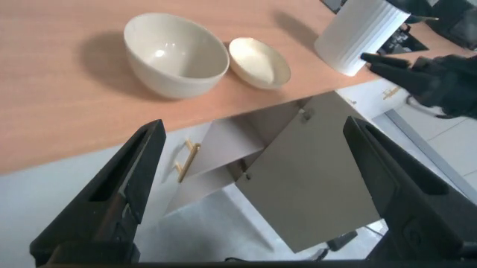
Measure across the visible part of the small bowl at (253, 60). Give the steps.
Actual size ~ 13.7 cm
Edges: (229, 46), (287, 81)
Size in the image = sqrt((287 - 229)**2 + (81 - 46)**2) = 68 px
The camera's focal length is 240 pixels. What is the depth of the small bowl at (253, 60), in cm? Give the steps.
Distance from the camera = focal length * actual size / size in the image = 240 * 13.7 / 68 = 48.4 cm
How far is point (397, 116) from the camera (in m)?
2.347
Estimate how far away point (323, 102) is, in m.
0.685
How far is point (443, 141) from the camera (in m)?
2.156
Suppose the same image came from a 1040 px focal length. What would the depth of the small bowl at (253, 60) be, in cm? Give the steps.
Distance from the camera = focal length * actual size / size in the image = 1040 * 13.7 / 68 = 209.5 cm
